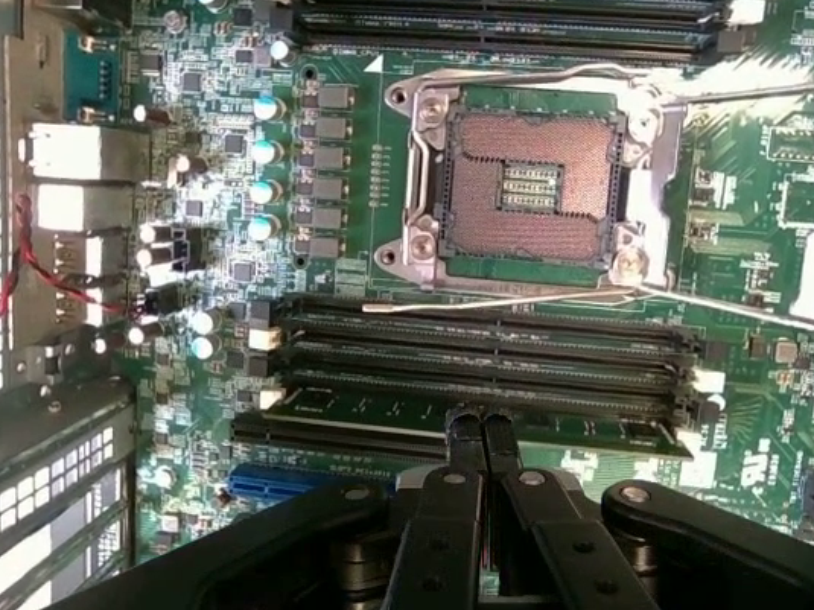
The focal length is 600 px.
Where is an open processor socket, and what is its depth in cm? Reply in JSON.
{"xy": [522, 183], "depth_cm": 20.5}
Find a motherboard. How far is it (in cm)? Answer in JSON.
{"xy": [773, 206], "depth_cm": 19.9}
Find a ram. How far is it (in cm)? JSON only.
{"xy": [408, 413], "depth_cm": 20.1}
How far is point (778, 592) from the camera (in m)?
0.076
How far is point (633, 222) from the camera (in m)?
0.200
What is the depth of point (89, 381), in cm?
22.3
